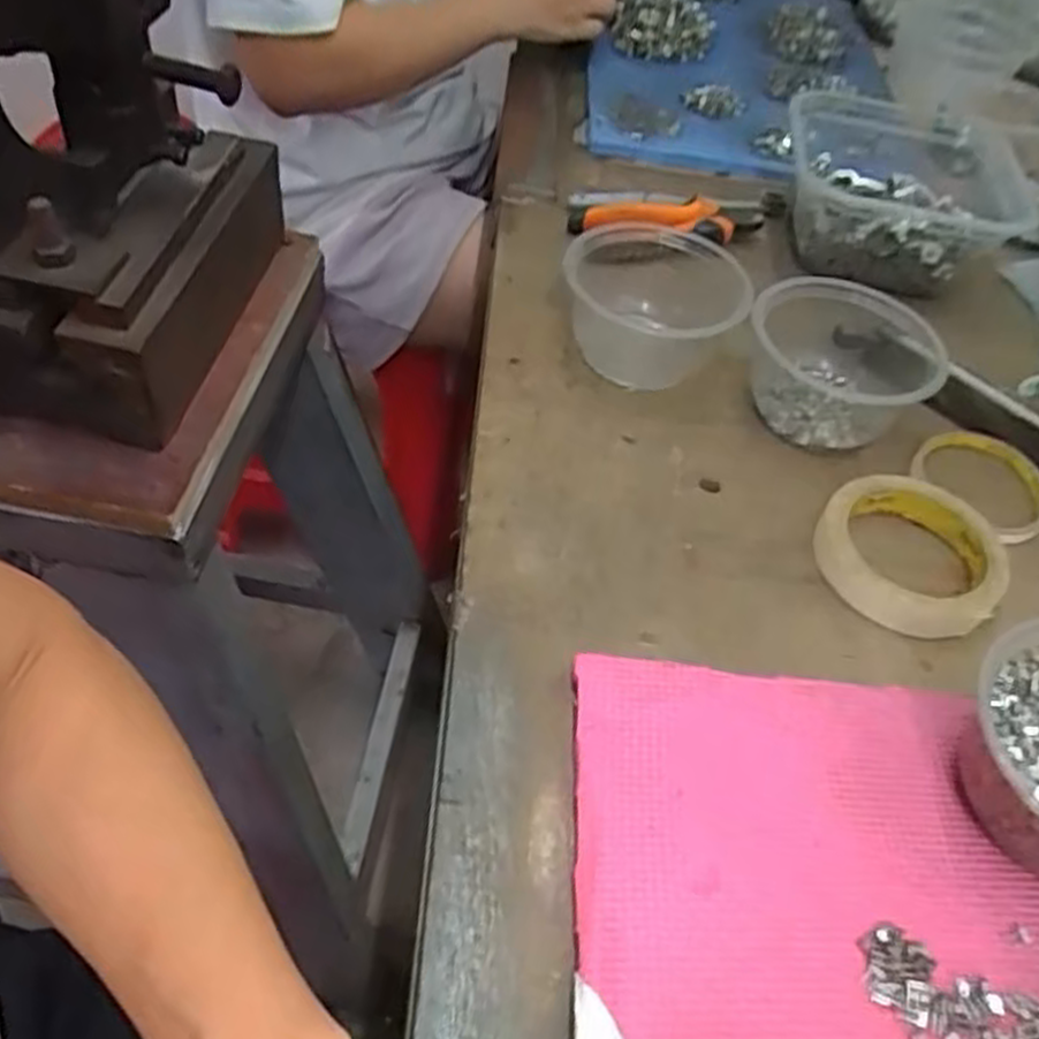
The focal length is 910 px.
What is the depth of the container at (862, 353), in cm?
57.4
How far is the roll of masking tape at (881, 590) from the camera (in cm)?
50.1
